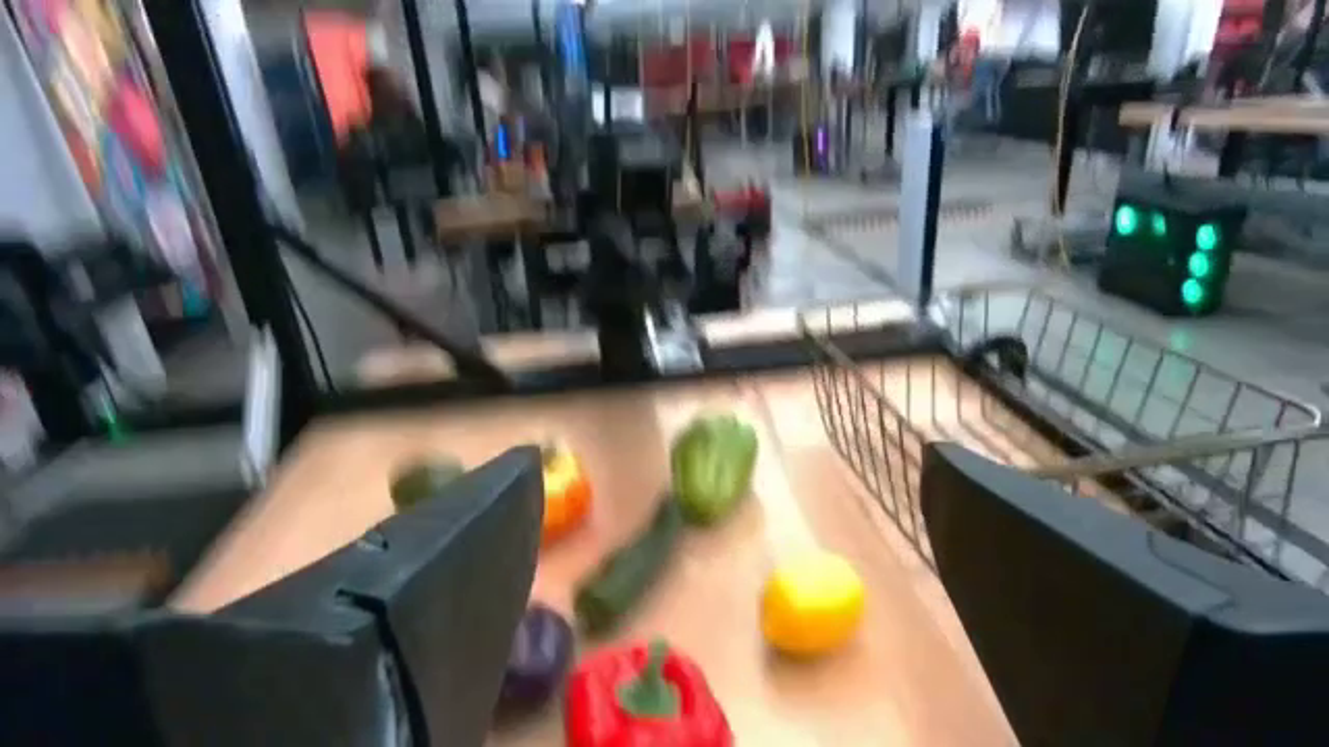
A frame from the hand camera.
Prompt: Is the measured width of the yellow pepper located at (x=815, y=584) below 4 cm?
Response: nope

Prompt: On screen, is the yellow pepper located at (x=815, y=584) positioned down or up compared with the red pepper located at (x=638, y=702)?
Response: up

